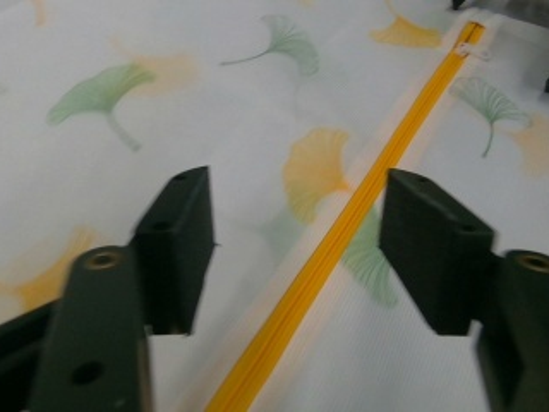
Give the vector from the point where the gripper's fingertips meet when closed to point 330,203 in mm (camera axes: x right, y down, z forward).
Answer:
(18, -3, 72)

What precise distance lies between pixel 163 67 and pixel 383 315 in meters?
0.18

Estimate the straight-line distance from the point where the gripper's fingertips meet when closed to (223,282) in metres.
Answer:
0.06

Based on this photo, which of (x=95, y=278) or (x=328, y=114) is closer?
(x=95, y=278)

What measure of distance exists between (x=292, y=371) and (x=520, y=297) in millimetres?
100

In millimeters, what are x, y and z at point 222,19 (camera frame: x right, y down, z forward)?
(-34, -122, 243)

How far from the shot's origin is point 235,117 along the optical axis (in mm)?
203

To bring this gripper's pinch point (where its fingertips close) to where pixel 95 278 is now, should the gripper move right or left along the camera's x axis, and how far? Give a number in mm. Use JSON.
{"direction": "left", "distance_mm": 41}

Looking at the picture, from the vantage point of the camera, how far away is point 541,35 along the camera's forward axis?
0.915 feet

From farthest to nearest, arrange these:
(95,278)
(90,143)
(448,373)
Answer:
(90,143), (448,373), (95,278)

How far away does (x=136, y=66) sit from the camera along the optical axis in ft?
0.70

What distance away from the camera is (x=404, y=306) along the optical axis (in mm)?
163

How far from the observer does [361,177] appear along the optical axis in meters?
0.19

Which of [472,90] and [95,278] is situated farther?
[472,90]

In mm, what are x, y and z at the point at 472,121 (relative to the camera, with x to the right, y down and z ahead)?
(120, -52, 225)

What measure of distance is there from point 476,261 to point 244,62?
0.618 feet

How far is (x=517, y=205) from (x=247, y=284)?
0.493ft

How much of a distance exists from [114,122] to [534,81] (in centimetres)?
27.1

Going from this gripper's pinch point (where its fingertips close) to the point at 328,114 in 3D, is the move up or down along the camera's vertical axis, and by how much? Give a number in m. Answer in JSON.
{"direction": "up", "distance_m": 0.054}

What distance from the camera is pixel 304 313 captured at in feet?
0.51

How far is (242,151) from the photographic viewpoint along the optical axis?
0.19 metres

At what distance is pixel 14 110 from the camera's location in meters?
0.19

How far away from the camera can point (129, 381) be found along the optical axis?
0.05 meters

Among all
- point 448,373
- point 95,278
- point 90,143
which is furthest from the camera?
point 90,143

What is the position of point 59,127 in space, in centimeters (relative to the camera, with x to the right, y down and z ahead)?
(-10.8, -3.9, 18.5)
